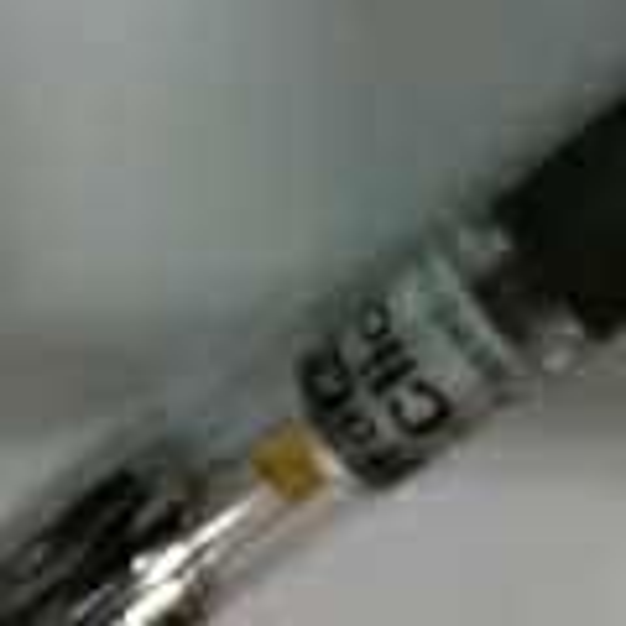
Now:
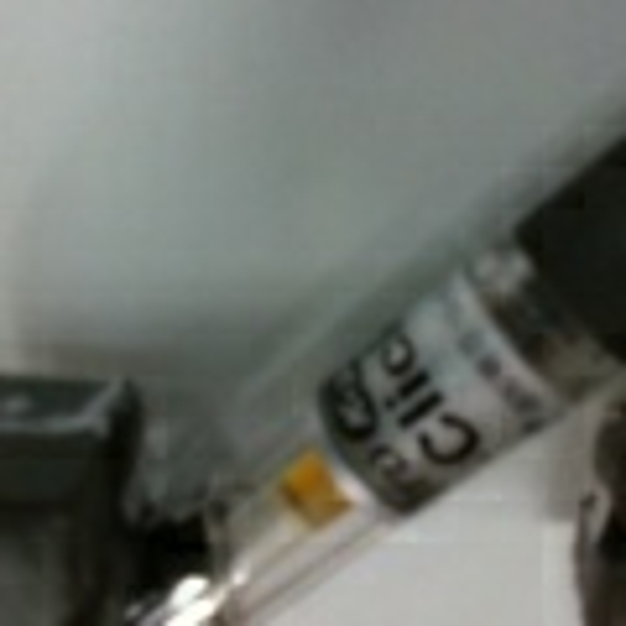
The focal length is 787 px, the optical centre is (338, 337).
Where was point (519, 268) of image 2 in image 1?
[496, 242]
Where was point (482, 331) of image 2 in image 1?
[457, 300]
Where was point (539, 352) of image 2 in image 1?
[513, 323]
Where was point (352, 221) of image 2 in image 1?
[331, 197]
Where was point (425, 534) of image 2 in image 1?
[406, 512]
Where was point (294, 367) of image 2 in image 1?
[276, 344]
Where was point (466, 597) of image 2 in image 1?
[447, 575]
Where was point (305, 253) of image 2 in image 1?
[285, 228]
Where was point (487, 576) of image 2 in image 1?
[468, 554]
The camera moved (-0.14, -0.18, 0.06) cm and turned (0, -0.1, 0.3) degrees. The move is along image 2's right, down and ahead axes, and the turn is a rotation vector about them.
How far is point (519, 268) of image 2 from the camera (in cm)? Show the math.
Match in image 1: (496, 242)
Lens distortion: small
Corrected for the turn = (496, 242) rotated by (0, 0.1, -0.3) degrees = (497, 241)
Parallax in y = 241 − 268 = -27 px
Pixels from centre = 241 − 337 = -96 px
Depth = (focal length × move down − pixels from centre × move ahead) / parallax = (787 × (-0.18) − (-96) × 0.06) / (-27) = (-141.66 − (-5.76)) / (-27) = -135.9 / (-27) = 5.0 cm
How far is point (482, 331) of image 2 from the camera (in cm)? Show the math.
Match in image 1: (457, 300)
Lens distortion: small
Corrected for the turn = (457, 300) rotated by (0, 0.1, -0.3) degrees = (458, 299)
Parallax in y = 299 − 331 = -32 px
Pixels from centre = 299 − 337 = -38 px
Depth = (focal length × move down − pixels from centre × move ahead) / parallax = (787 × (-0.18) − (-38) × 0.06) / (-32) = (-141.66 − (-2.28)) / (-32) = -139.38 / (-32) = 4.4 cm
